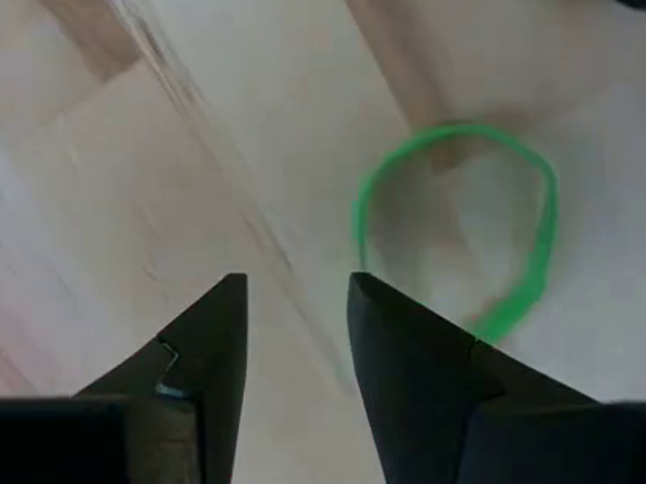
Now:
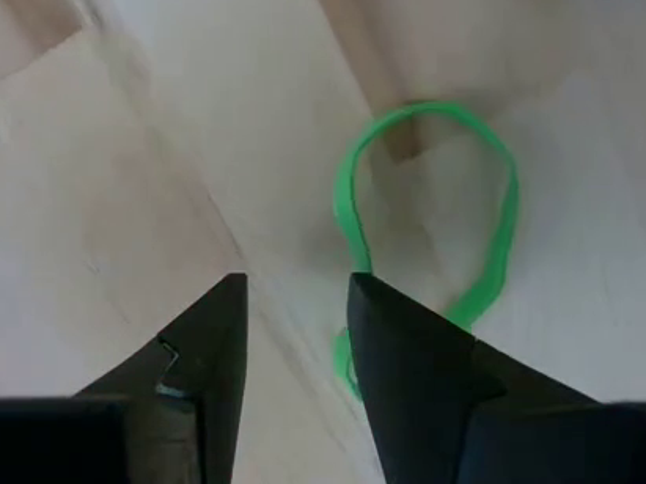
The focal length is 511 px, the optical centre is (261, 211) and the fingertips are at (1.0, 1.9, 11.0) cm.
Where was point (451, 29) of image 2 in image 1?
[487, 49]
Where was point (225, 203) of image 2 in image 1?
[270, 212]
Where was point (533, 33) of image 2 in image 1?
[568, 50]
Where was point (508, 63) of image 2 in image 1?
[545, 78]
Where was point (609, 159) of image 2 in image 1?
out of view
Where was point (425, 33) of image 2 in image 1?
[461, 55]
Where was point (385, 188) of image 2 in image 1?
[425, 198]
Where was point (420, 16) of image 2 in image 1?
[457, 39]
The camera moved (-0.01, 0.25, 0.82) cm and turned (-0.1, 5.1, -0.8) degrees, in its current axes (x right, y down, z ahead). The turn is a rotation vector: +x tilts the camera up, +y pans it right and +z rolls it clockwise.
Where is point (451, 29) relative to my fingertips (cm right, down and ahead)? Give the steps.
In image 1: (487, 49)
Lens distortion: small
Without the rotation = (487, 49) rotated by (0.1, -5.1, 0.8) degrees = (437, 56)
Parallax in y = 56 - 29 = 27 px
Pixels from centre = 56 - 211 = -155 px
Depth = (focal length × move down - pixels from centre × move ahead) / parallax = (511 × 0.25 - (-155) × 0.82) / 27 = (127.75 - (-127.1)) / 27 = 254.85 / 27 = 9.4 cm
Right of the camera = (x - centre x) × depth / focal length = (451 - 261) × 9.4 / 511 = 3.5 cm
Down from the camera = (y - centre y) × depth / focal length = (29 - 211) × 9.4 / 511 = -3.3 cm
From the fingertips = (right, down, depth) - fingertips = (3.5, -3.3, 9.4) - (1.0, 1.9, 11.0) = (2.5, -5.2, -1.6) cm
Would closing now pinch that exact spot? no
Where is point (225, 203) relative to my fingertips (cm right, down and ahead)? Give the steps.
In image 1: (270, 212)
Lens distortion: small
Without the rotation = (270, 212) rotated by (0.1, -5.1, 0.8) degrees = (224, 211)
Parallax in y = 211 - 203 = 8 px, too small to triangulate
Depth ≈ 11.2 cm
Right of the camera = (x - centre x) × depth / focal length = (225 - 261) × 11.2 / 511 = -0.8 cm
Down from the camera = (y - centre y) × depth / focal length = (203 - 211) × 11.2 / 511 = -0.2 cm
From the fingertips = (right, down, depth) - fingertips = (-0.8, -0.2, 11.2) - (1.0, 1.9, 11.0) = (-1.8, -2.1, 0.2) cm
Would closing now pinch that exact spot? no
